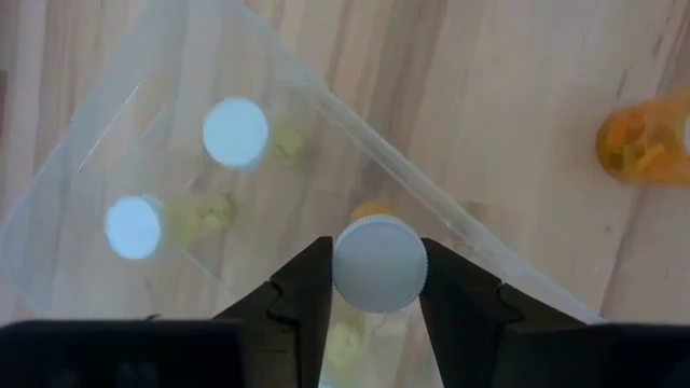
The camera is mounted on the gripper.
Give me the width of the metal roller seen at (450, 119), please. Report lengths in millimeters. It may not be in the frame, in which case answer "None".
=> None
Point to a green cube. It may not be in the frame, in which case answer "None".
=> None
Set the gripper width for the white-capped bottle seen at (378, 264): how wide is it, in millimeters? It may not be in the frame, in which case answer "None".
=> 28 millimetres
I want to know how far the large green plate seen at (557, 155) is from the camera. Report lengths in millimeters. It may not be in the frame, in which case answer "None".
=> None
